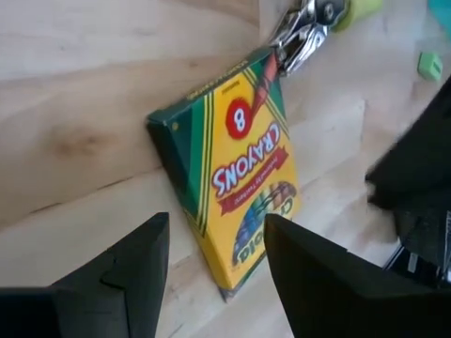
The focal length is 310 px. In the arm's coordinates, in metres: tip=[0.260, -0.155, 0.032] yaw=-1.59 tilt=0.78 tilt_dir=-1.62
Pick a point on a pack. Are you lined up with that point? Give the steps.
Pack: at (239, 178)
Going straight down, the gripper lands at: (183, 207)
Error right in the image ≈ 0.029 m
Error up in the image ≈ 0.006 m
Image right, in the arm's axes = (cos(yaw), sin(yaw)) = (cos(-1.59), sin(-1.59)) = (-0.019, -1.000)
Image up, in the arm's axes = (-sin(yaw), cos(yaw)) = (1.000, -0.019)
Move = error right * image right + error up * image up = 0.029 * (-0.019, -1.000) + 0.006 * (1.000, -0.019) = (0.005, -0.029) m
New position = tip + move = (0.260, -0.155) + (0.005, -0.029) = (0.265, -0.184) m
Length of the move = sqrt(0.005^2 + (-0.029)^2) = 0.029 m
Lined up (within 0.02 m)? 0.029 >= 0.02, so no
